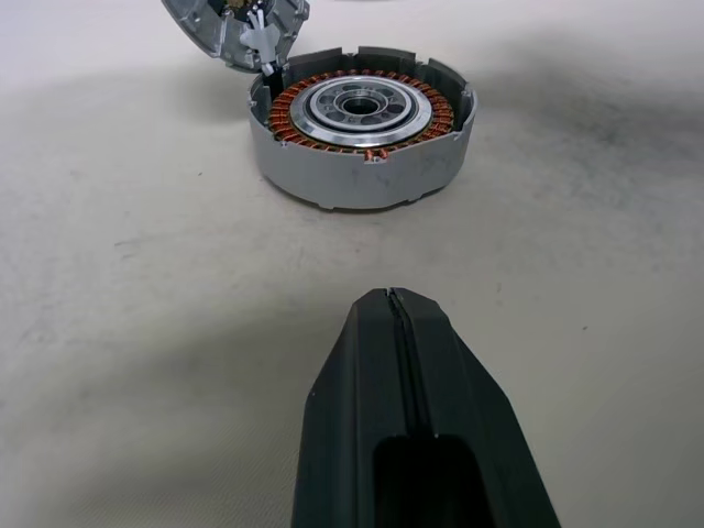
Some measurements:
1. How far from the camera would you say the surface at (234, 65) is (meters)?
about 0.172 m
2. Work out how far the surface at (661, 125) is from the camera's viewpoint. In meters, please.
about 0.205 m
3. Which one is deeper in the image, the surface at (210, 147) or the surface at (562, 252)?
the surface at (210, 147)
4. Depth reading at the surface at (603, 252) (meters)?
about 0.150 m
5. What's the z-distance of the surface at (580, 133) from the camera (meters)?
about 0.201 m
